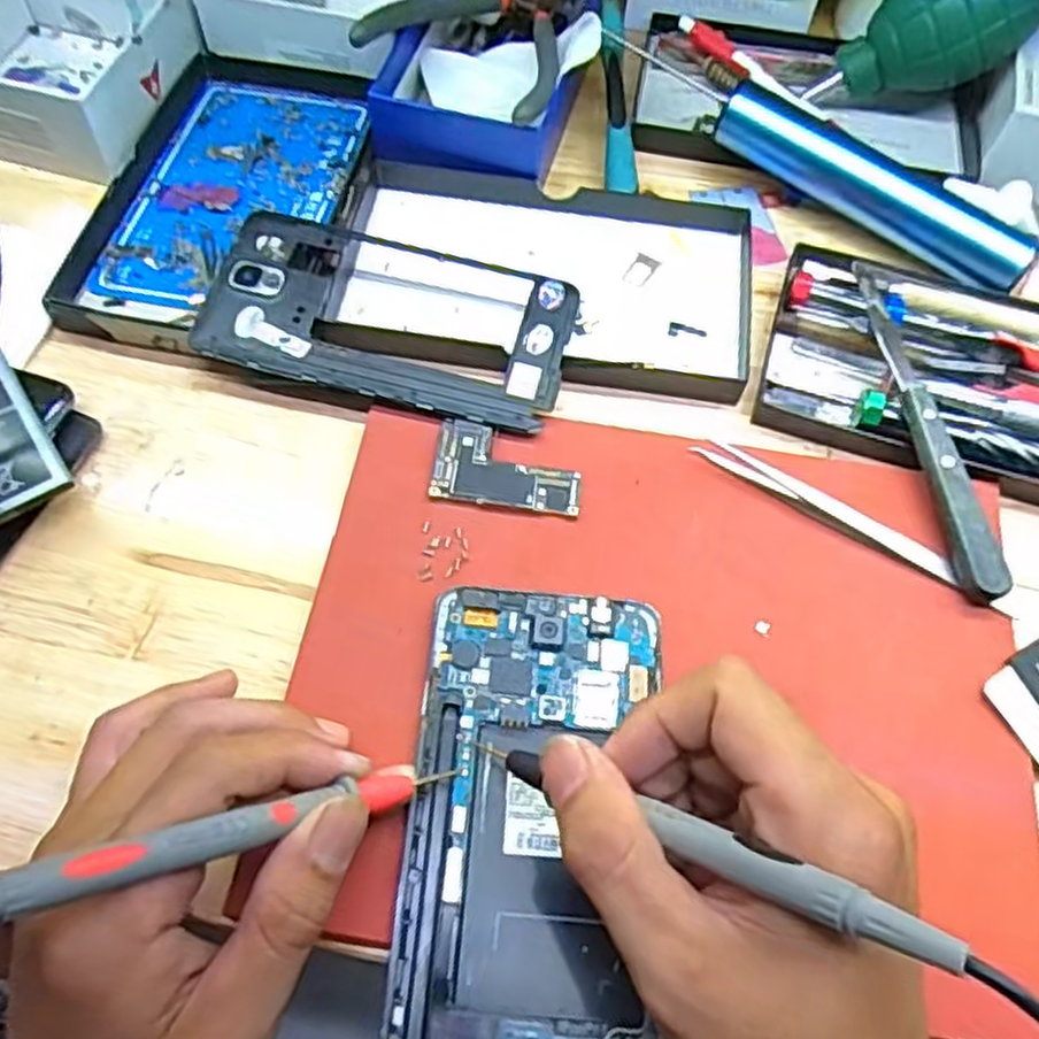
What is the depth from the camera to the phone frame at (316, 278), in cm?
35.0
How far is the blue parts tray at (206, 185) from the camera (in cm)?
39.6
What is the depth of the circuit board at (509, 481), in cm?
32.6
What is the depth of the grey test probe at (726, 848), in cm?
21.4
